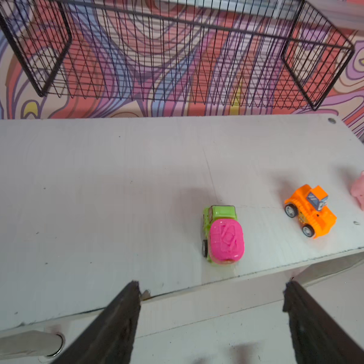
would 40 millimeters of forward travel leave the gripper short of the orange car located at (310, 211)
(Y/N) Y.
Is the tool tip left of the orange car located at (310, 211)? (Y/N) Y.
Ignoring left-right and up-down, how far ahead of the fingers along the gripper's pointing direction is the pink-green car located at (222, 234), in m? 0.052 meters.
